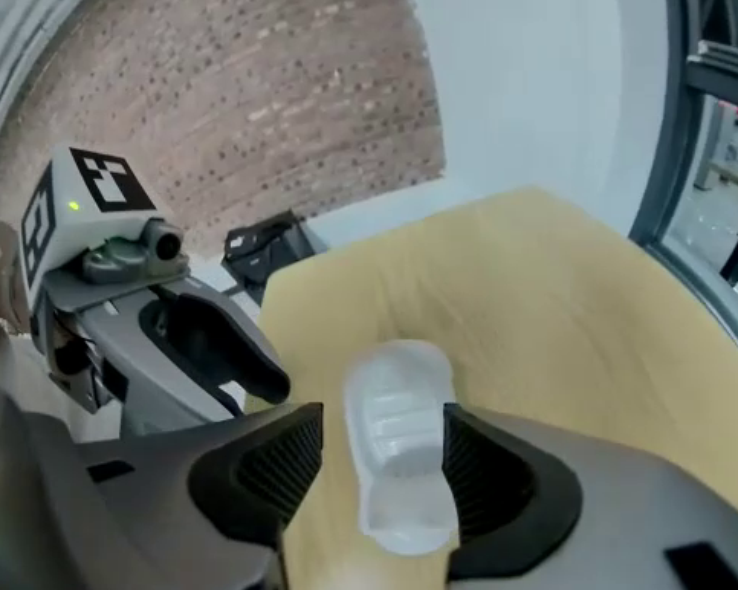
Kindly provide the distance between the surface at x=552, y=413 and the surface at x=367, y=103. Tell me briefly.
Approximately 1.57 meters.

is the surface at x=425, y=170 further away than 3 meters from cam
no

How far is the surface at x=332, y=231 from me, looking through this camera? Tell me briefly.
Depth: 1.67 meters.

Which is the more distant of the surface at x=343, y=233 and the surface at x=552, y=413? Tell me briefly.
The surface at x=343, y=233 lies farther out.

Give the depth of the surface at x=463, y=167 relative to the camera. Tell me briefly.
Roughly 1.21 meters from the viewpoint.

